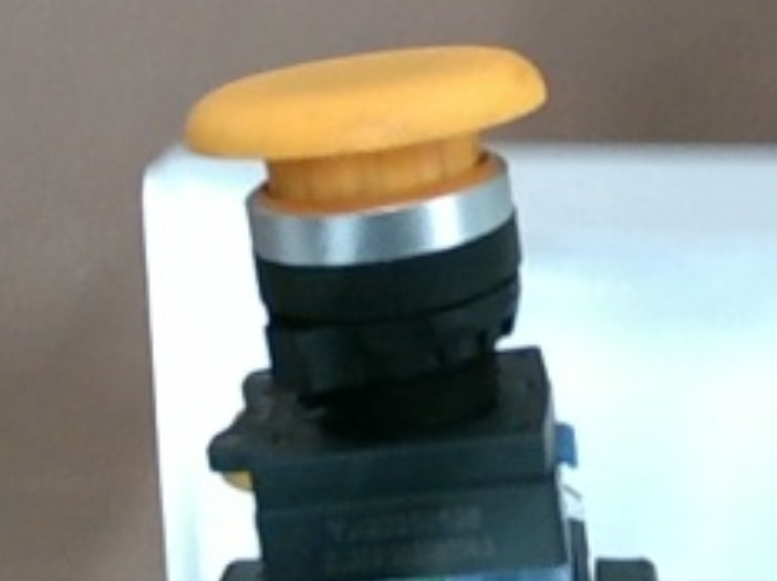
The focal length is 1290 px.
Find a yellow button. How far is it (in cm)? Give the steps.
Location: (356, 134)
Endpoints: (216, 155), (544, 101)
Apparent span = √((544 - 216)² + (155 - 101)²) = 332 px
Real span ≈ 3.6 cm
Distance = focal length · real span / apparent span = 1290 · 3.6 / 332 = 14.0 cm
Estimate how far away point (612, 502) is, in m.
0.27
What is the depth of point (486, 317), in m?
0.14
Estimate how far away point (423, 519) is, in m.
0.14
